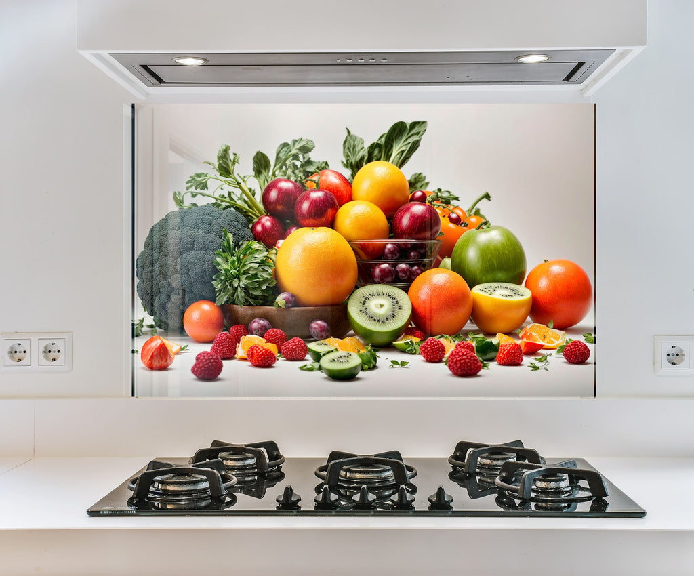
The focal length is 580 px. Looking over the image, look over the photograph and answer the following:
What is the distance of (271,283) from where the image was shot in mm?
1209

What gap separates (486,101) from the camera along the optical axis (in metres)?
1.25

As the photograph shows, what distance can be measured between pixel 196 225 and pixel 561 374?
84 centimetres

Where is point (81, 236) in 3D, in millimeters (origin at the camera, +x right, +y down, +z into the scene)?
(-571, -112, 1255)

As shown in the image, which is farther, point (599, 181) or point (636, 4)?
point (599, 181)

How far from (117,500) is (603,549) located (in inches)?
29.6

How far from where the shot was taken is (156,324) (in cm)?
125

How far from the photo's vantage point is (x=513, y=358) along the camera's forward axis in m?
1.22

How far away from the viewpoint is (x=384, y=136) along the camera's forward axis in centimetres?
125

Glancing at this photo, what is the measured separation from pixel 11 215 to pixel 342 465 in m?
0.88

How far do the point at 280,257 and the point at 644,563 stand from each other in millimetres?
819

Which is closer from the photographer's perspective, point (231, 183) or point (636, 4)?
point (636, 4)

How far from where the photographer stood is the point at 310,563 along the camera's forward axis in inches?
33.7

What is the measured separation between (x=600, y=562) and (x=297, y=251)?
29.7 inches

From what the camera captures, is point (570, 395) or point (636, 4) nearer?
point (636, 4)

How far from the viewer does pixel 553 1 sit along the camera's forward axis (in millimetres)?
943

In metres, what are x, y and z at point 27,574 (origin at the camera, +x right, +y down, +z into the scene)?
(-0.48, 0.43, 0.87)

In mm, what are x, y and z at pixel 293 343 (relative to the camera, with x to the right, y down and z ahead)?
(-111, 115, 1218)

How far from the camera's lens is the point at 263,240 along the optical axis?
1.22 m

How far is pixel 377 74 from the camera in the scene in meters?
1.11

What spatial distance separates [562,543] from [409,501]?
23 centimetres
